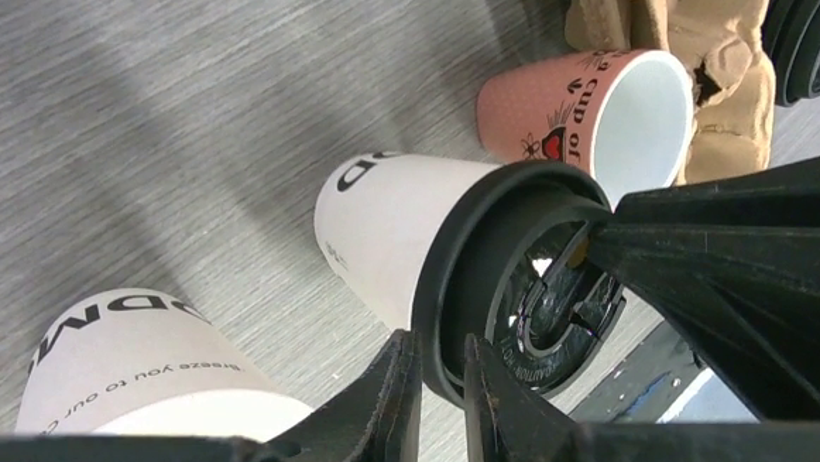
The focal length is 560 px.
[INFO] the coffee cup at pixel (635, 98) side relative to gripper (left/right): right
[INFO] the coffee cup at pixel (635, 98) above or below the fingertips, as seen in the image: above
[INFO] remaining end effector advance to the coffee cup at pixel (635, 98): 14.1 centimetres
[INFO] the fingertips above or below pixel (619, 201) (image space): below
